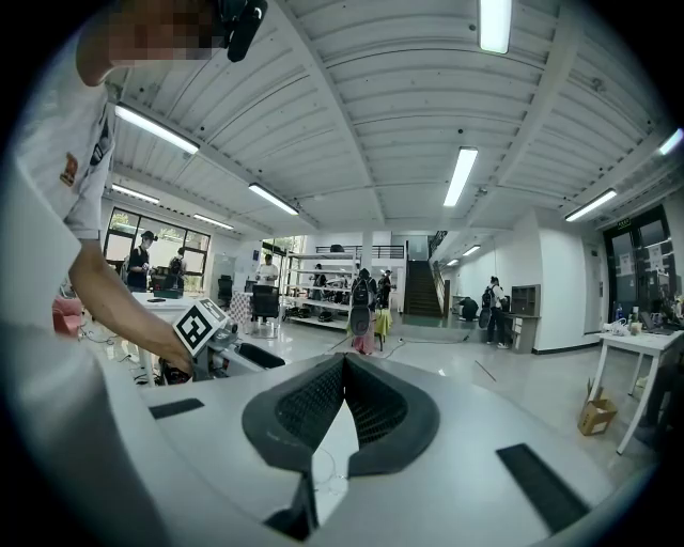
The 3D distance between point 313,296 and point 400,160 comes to 3.59 m.
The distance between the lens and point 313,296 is 4.26 m.
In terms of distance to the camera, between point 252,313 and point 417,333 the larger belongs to point 417,333.
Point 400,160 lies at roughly 1.96 m from the camera.
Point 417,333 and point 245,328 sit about 3.67 m from each other.
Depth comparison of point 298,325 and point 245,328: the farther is point 298,325.
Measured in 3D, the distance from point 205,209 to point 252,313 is 3.00 m.
